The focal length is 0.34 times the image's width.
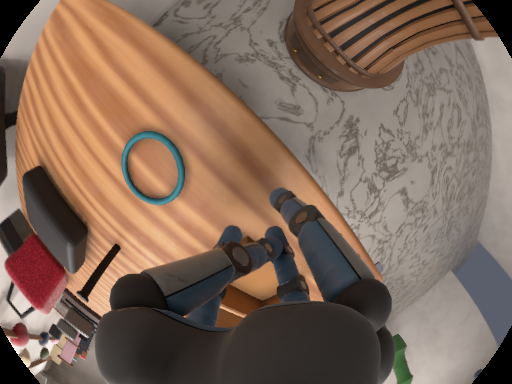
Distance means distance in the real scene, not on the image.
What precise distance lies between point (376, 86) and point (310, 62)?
12.27 inches

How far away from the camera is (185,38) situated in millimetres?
642

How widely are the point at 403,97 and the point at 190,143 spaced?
4.434 ft

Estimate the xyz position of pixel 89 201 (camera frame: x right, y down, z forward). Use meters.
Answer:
(-0.337, 0.019, 0.237)

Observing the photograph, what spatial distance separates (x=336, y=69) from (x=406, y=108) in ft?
2.562

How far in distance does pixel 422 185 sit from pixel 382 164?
619mm

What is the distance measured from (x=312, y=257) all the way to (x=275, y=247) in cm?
7.1

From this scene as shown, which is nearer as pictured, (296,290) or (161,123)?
(296,290)

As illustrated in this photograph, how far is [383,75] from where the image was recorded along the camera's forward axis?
1.577 feet

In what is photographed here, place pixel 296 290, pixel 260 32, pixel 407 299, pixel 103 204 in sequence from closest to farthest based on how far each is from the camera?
pixel 296 290
pixel 103 204
pixel 260 32
pixel 407 299

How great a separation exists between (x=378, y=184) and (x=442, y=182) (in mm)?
1003

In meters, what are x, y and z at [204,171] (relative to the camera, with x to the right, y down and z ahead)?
(-0.067, -0.027, 0.218)

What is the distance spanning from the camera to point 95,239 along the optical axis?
28.2 centimetres

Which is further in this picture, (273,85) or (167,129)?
(273,85)

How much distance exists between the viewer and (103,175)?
0.706ft

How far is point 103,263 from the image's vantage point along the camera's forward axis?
0.743 feet

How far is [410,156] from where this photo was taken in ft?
3.060

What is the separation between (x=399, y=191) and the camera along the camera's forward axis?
105.8 cm

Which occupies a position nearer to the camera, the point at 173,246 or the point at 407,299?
the point at 173,246

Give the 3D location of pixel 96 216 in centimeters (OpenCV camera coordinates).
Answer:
(-33.2, 5.1, 25.2)

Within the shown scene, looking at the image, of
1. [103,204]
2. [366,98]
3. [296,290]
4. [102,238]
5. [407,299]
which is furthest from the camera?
[407,299]

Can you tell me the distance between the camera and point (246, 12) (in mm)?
585

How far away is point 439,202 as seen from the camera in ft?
3.679
